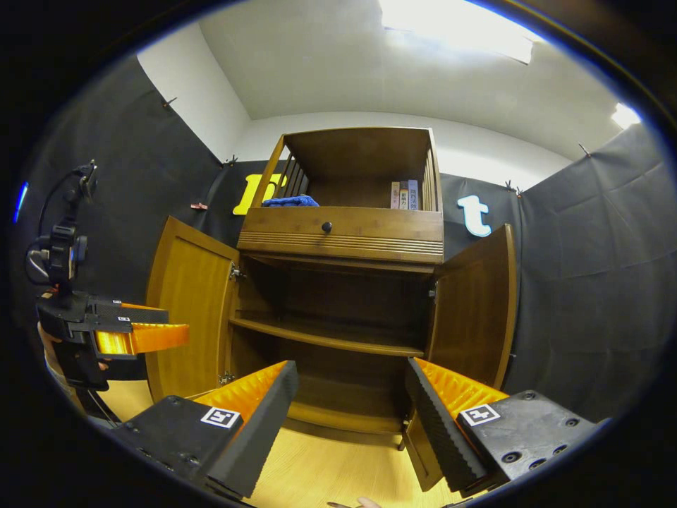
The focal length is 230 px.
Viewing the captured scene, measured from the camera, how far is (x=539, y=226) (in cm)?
82.7

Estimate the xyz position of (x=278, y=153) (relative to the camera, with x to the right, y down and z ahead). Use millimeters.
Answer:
(-251, -467, 822)

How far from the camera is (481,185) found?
112.5 cm

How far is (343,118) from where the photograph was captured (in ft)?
6.71

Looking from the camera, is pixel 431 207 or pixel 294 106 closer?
pixel 431 207

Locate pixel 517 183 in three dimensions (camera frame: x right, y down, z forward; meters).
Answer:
(1.186, -0.554, 1.096)

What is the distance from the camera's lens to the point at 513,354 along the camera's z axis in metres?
0.78

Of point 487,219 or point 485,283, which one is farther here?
point 487,219

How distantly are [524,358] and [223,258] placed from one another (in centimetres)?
133.5

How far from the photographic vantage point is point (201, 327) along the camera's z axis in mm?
476

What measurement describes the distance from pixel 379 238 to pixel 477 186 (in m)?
1.04

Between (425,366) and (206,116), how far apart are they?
8.270 ft

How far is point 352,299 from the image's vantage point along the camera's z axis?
2.701ft

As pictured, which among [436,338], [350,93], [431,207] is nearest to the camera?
[436,338]

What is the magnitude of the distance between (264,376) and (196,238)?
47.8 cm

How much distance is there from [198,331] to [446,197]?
4.221ft

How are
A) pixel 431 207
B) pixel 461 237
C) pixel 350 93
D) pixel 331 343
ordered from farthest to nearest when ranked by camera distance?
pixel 350 93, pixel 461 237, pixel 431 207, pixel 331 343

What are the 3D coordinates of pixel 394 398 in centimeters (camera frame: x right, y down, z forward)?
(20.3, 61.1, 66.6)

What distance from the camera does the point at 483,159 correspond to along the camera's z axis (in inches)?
61.21

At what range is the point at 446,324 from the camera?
37.0 centimetres

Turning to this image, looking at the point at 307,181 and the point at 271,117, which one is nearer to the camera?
the point at 307,181

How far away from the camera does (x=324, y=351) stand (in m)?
0.84

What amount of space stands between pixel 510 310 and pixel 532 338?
0.97 metres
